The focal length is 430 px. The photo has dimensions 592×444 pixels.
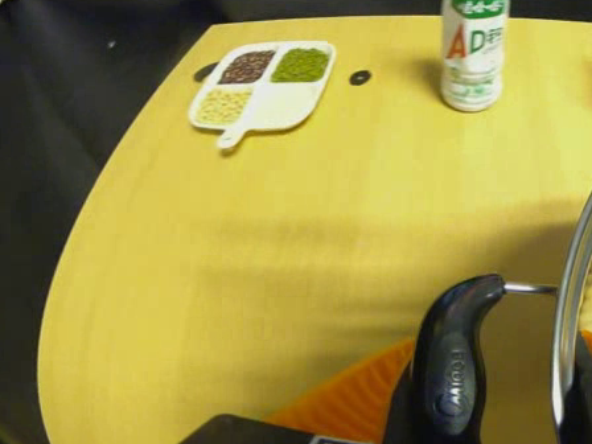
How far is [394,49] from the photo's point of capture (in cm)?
49.9

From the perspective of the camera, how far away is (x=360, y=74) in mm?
482

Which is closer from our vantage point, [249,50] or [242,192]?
[242,192]

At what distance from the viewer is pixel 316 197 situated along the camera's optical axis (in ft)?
1.28

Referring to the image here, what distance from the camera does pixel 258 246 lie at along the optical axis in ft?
1.24

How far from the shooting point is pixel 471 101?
0.38 metres

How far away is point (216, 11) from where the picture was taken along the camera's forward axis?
0.65 meters

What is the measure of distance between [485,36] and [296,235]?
26.3 cm

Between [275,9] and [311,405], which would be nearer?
[311,405]

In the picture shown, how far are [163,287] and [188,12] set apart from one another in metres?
0.54

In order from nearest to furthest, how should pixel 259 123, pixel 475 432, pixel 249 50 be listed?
pixel 475 432, pixel 259 123, pixel 249 50

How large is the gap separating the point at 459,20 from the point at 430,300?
271 millimetres

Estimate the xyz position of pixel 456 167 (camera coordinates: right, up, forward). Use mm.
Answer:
(146, 57, 363)

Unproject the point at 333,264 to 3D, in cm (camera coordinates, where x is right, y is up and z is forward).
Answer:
(2.9, -3.9, 34.5)

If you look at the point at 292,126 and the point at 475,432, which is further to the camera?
the point at 292,126

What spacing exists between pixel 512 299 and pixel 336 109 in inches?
11.66

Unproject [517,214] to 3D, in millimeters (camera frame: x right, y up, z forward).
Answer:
(181, 3, 315)

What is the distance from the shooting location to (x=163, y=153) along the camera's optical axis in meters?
0.49

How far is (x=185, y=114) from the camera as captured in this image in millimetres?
523

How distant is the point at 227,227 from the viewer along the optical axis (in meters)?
0.40

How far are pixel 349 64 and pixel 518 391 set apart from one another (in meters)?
0.45

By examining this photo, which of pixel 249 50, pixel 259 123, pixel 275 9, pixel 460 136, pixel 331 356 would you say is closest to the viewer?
pixel 331 356

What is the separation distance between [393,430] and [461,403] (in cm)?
2.3
